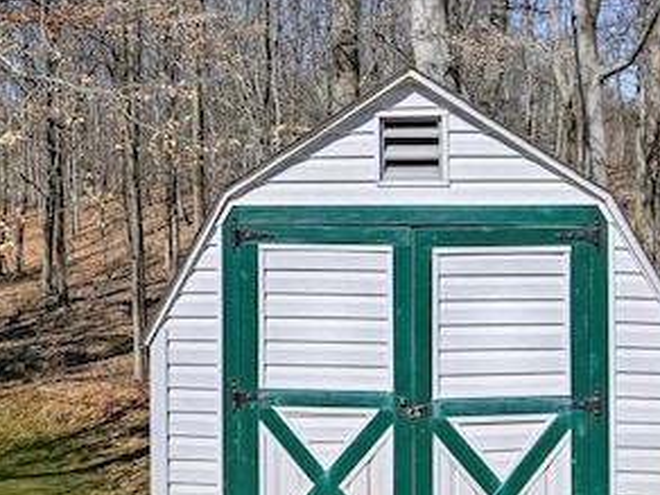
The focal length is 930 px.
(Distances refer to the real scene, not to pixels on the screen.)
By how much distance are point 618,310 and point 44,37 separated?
490 centimetres

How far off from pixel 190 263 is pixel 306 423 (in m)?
1.12

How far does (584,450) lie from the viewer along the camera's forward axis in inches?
206

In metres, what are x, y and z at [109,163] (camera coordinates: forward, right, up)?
(20.45, -4.74, 1.83)

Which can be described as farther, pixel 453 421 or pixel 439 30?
pixel 439 30

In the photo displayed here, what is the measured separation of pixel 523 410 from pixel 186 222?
72.2ft

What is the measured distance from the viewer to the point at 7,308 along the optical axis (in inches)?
765

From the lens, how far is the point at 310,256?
5.32 meters

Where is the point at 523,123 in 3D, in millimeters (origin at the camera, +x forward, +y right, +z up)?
(19846, 4204, 2700)

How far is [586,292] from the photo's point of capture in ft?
16.9

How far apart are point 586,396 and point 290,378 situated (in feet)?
5.47

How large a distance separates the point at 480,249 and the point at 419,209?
413mm

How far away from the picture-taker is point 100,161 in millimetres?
19505

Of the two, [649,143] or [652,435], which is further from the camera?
[649,143]

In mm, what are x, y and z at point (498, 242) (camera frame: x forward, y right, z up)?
(5196, 949, 27)

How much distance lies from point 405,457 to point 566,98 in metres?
6.09

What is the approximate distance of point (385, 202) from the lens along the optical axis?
5249 millimetres

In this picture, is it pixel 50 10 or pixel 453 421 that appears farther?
pixel 50 10

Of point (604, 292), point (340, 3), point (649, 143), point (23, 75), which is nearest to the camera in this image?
point (604, 292)

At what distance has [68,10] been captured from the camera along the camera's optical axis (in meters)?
8.37

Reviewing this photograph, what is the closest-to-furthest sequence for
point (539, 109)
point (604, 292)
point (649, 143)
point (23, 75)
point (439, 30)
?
point (604, 292) → point (23, 75) → point (439, 30) → point (649, 143) → point (539, 109)

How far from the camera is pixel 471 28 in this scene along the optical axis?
32.4 feet

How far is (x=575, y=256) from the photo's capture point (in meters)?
5.16
